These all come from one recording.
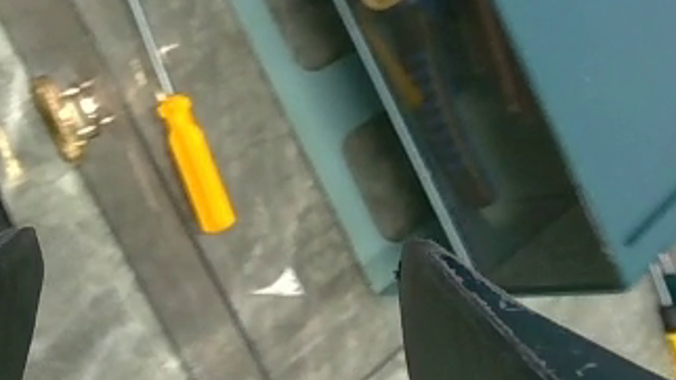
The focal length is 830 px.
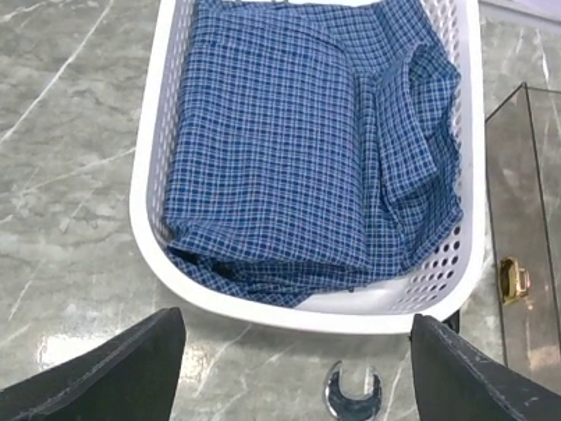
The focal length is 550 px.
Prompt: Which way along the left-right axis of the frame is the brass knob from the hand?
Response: right

